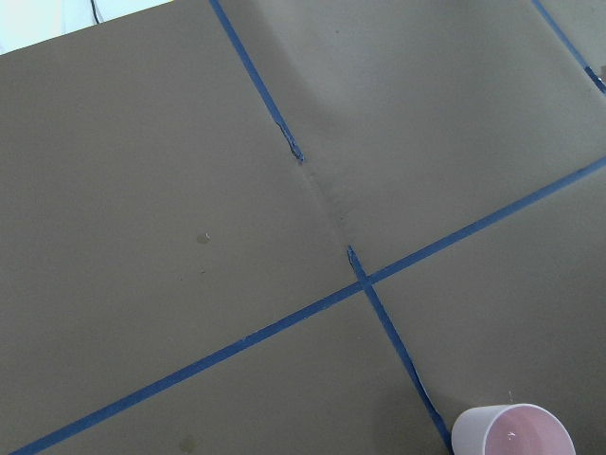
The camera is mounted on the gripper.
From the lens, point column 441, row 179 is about 496 millimetres away.
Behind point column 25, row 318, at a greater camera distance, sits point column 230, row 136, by 76 millimetres.
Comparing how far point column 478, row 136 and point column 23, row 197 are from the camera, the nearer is point column 23, row 197.
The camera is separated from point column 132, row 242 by 439 millimetres.
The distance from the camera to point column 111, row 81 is 488 millimetres.
